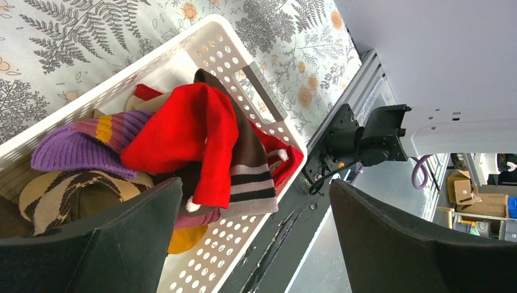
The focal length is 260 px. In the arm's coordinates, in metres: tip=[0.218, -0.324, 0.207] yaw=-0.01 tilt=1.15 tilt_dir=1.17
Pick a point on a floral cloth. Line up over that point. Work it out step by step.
Floral cloth: pixel (72, 41)
Where the gripper would land: (147, 182)
Offset right in the picture ≈ -0.082 m
Offset up in the picture ≈ 0.140 m
Picture right, in the arm's axes = (cos(yaw), sin(yaw)) = (cos(-0.01), sin(-0.01)) = (1.000, -0.010)
Picture up, in the arm's axes = (-sin(yaw), cos(yaw)) = (0.010, 1.000)
Move = offset right × picture right + offset up × picture up = -0.082 × (1.000, -0.010) + 0.140 × (0.010, 1.000) = (-0.081, 0.141) m
Goal = tip + move = (0.218, -0.324) + (-0.081, 0.141) = (0.137, -0.183) m
Distance to move = √((-0.081)² + 0.141²) = 0.163 m
Already lined up (within 0.02 m)? 0.163 ≥ 0.02, so no
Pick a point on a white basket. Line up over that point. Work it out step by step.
White basket: pixel (207, 47)
Where the gripper would land: (147, 182)
Offset right in the picture ≈ 0.044 m
Offset up in the picture ≈ 0.158 m
Picture right, in the arm's axes = (cos(yaw), sin(yaw)) = (cos(-0.01), sin(-0.01)) = (1.000, -0.010)
Picture up, in the arm's axes = (-sin(yaw), cos(yaw)) = (0.010, 1.000)
Move = offset right × picture right + offset up × picture up = 0.044 × (1.000, -0.010) + 0.158 × (0.010, 1.000) = (0.046, 0.158) m
Goal = tip + move = (0.218, -0.324) + (0.046, 0.158) = (0.264, -0.166) m
Distance to move = √(0.046² + 0.158²) = 0.165 m
Already lined up (within 0.02 m)? 0.165 ≥ 0.02, so no
